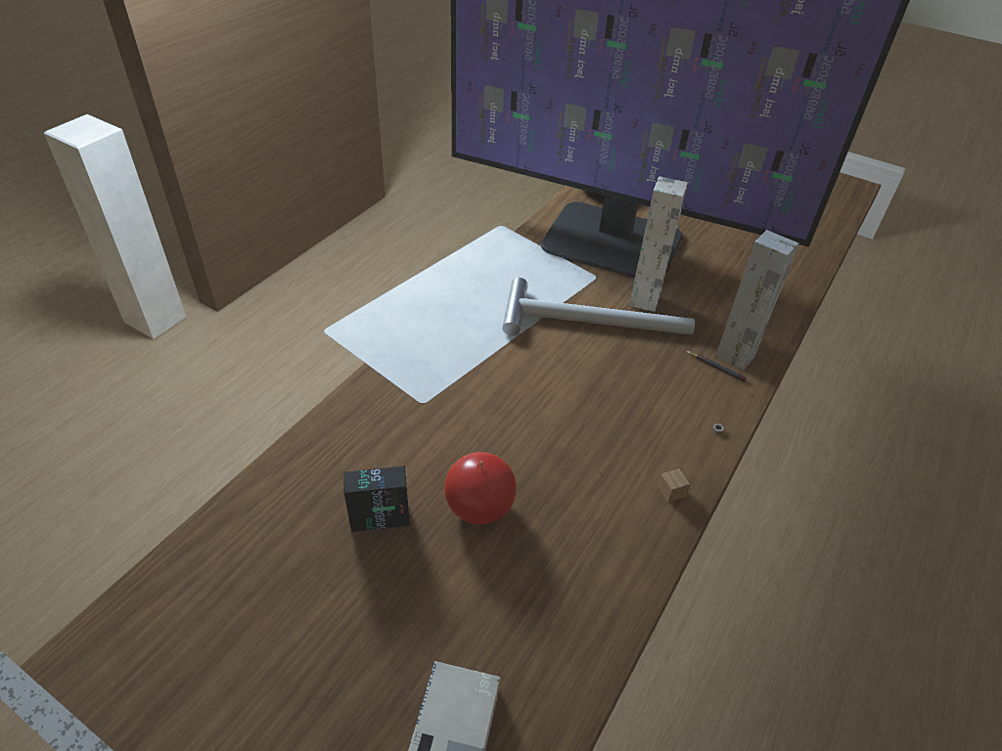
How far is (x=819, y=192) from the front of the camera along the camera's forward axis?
108.4 centimetres

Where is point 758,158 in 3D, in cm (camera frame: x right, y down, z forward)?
(38.2, -32.1, 108.7)

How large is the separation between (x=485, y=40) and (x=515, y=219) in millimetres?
1555

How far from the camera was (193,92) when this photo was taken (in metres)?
1.863

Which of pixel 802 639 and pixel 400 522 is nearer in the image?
pixel 400 522

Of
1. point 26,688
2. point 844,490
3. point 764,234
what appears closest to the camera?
point 26,688

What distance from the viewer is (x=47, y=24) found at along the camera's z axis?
148.91 inches

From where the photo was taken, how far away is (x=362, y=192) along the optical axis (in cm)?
262.1

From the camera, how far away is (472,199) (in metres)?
2.769

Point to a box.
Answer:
(756, 298)

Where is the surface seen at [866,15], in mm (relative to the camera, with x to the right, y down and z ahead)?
(457, -451, 917)

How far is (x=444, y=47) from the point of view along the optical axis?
149.26 inches

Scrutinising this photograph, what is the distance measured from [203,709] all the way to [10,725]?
100.5cm

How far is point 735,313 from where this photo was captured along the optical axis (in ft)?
3.363

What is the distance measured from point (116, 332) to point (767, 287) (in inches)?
75.39

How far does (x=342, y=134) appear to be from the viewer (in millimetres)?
2408

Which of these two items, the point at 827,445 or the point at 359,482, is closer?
the point at 359,482

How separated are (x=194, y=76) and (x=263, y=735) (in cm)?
168.3
